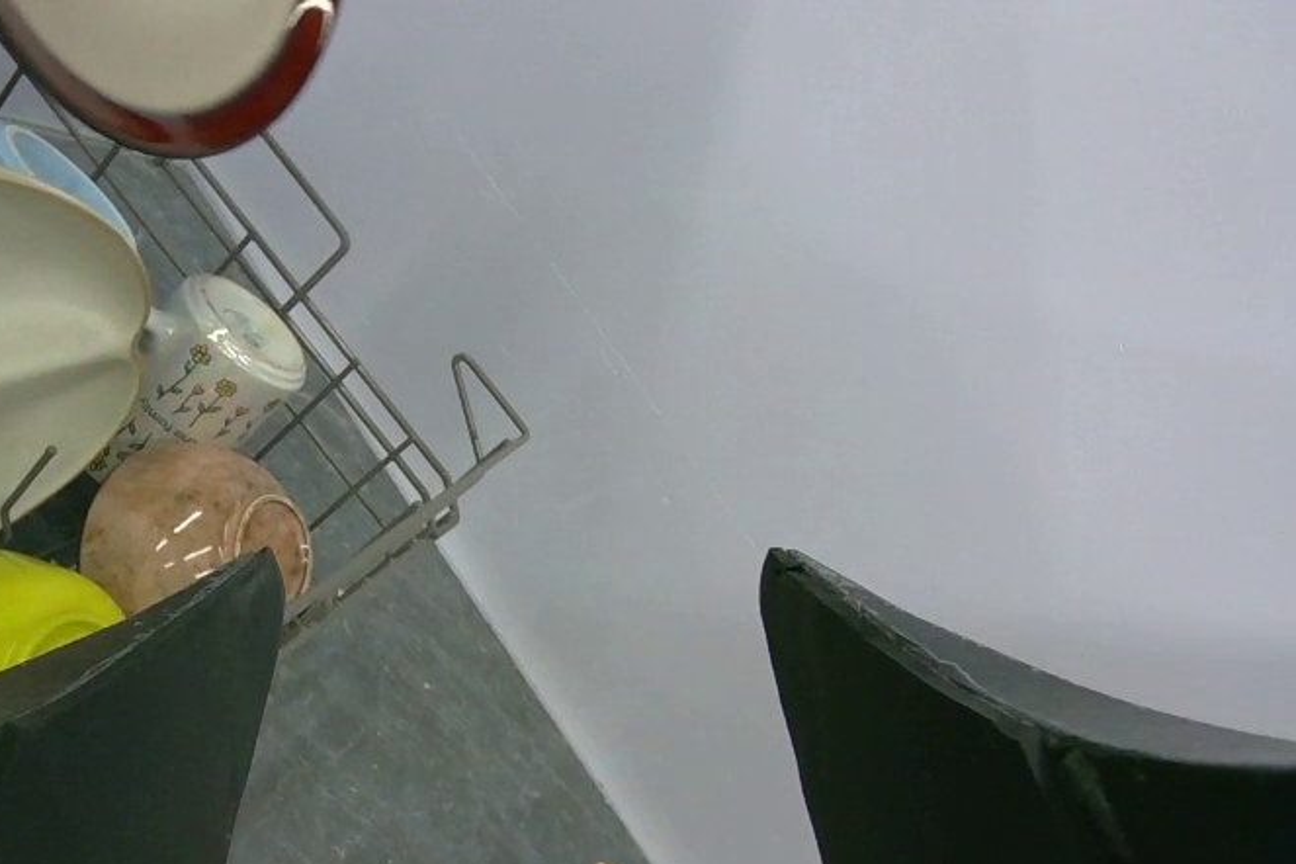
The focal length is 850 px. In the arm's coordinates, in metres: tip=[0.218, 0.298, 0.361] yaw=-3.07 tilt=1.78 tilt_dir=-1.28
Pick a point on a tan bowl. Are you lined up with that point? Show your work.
Tan bowl: at (190, 507)
Going straight down, the gripper lands: below the picture
Offset right in the picture ≈ -0.013 m
Offset up in the picture ≈ 0.210 m
Picture right, in the arm's axes = (cos(yaw), sin(yaw)) = (cos(-3.07), sin(-3.07)) = (-0.997, -0.072)
Picture up, in the arm's axes = (-sin(yaw), cos(yaw)) = (0.072, -0.997)
Move = offset right × picture right + offset up × picture up = -0.013 × (-0.997, -0.072) + 0.210 × (0.072, -0.997) = (0.028, -0.208) m
New position = tip + move = (0.218, 0.298) + (0.028, -0.208) = (0.246, 0.090) m
Distance to move = √(0.028² + (-0.208)²) = 0.210 m
Lined up (within 0.02 m)? 0.210 ≥ 0.02, so no
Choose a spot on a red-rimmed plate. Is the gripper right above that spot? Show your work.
Red-rimmed plate: at (178, 73)
Going straight down, the gripper lands: below the picture
Offset right in the picture ≈ -0.131 m
Offset up in the picture ≈ 0.263 m
Picture right, in the arm's axes = (cos(yaw), sin(yaw)) = (cos(-3.07), sin(-3.07)) = (-0.997, -0.072)
Picture up, in the arm's axes = (-sin(yaw), cos(yaw)) = (0.072, -0.997)
Move = offset right × picture right + offset up × picture up = -0.131 × (-0.997, -0.072) + 0.263 × (0.072, -0.997) = (0.150, -0.253) m
New position = tip + move = (0.218, 0.298) + (0.150, -0.253) = (0.368, 0.045) m
Distance to move = √(0.150² + (-0.253)²) = 0.294 m
Lined up (within 0.02 m)? 0.294 ≥ 0.02, so no
